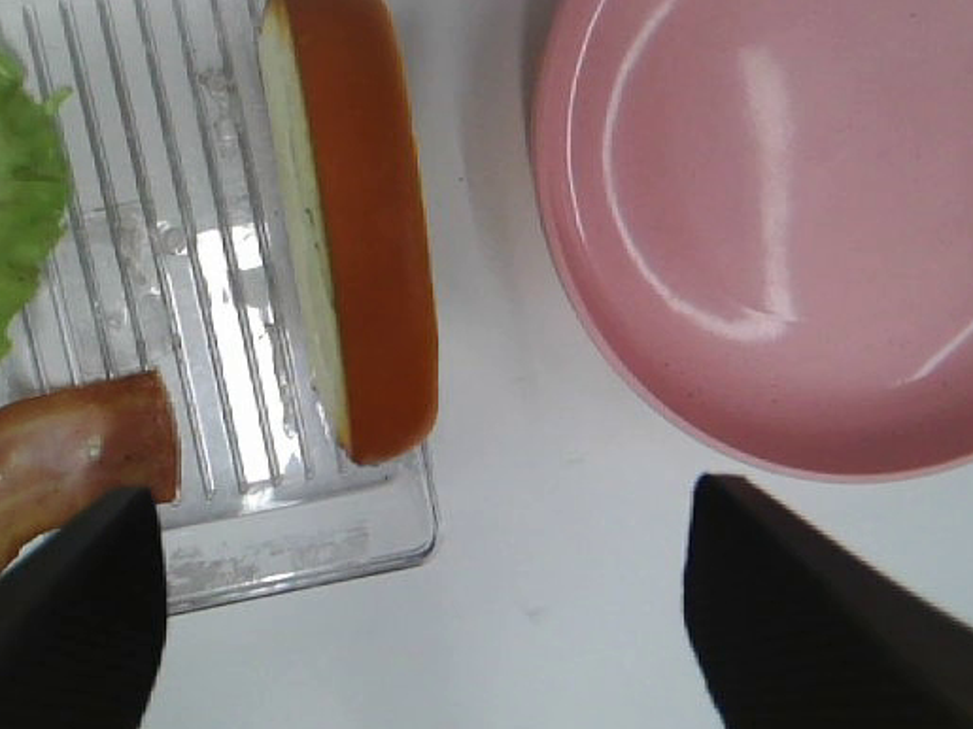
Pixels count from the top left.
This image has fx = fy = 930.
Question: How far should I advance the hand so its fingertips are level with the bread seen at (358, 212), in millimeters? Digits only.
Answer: 54

